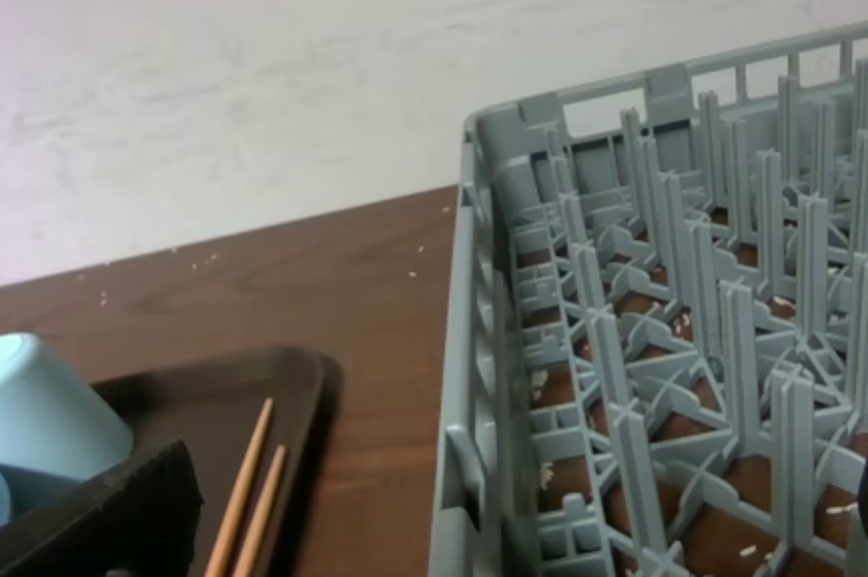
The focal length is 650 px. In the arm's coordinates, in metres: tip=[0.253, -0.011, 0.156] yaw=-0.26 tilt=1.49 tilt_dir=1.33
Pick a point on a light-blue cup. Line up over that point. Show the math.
Light-blue cup: at (13, 411)
Where the gripper would land: below the image
Offset right in the image ~ -0.289 m
Offset up in the image ~ 0.176 m
Image right, in the arm's axes = (cos(yaw), sin(yaw)) = (cos(-0.26), sin(-0.26)) = (0.966, -0.257)
Image up, in the arm's axes = (-sin(yaw), cos(yaw)) = (0.257, 0.966)
Move = offset right * image right + offset up * image up = -0.289 * (0.966, -0.257) + 0.176 * (0.257, 0.966) = (-0.234, 0.244) m
New position = tip + move = (0.253, -0.011) + (-0.234, 0.244) = (0.019, 0.233) m
Distance to move = sqrt((-0.234)**2 + 0.244**2) = 0.338 m
Lined up before moving (within 0.02 m)? 0.338 >= 0.02, so no
